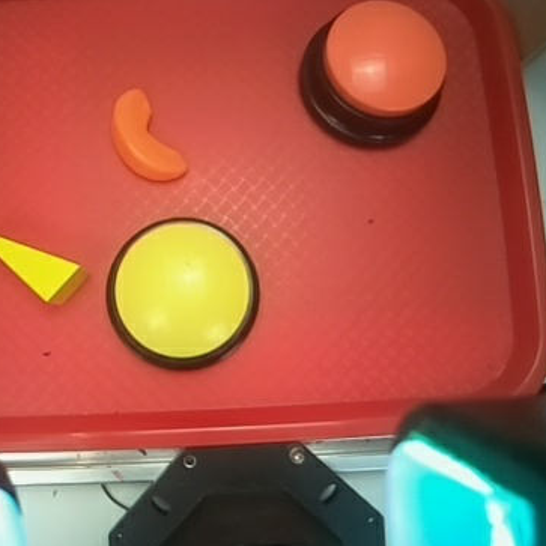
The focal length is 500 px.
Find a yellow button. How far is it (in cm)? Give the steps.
Pixel: (184, 294)
Opposite edges: (129, 240), (236, 346)
Size in pixels = √((236 - 129)² + (346 - 240)²) = 151 px
Real size ≈ 8.0 cm
Depth = focal length · real size / size in pixels = 500 · 8.0 / 151 = 26.5 cm
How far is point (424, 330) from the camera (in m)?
0.293
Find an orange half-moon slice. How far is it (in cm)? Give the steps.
Pixel: (145, 137)
Opposite edges: (117, 100), (165, 180)
Size in pixels = √((165 - 117)² + (180 - 100)²) = 93 px
Real size ≈ 5.4 cm
Depth = focal length · real size / size in pixels = 500 · 5.4 / 93 = 29.0 cm
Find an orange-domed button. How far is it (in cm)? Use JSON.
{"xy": [378, 68], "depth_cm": 26.6}
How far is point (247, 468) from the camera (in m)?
0.269
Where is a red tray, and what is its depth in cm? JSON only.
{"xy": [381, 330], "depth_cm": 29.3}
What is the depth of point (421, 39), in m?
0.267
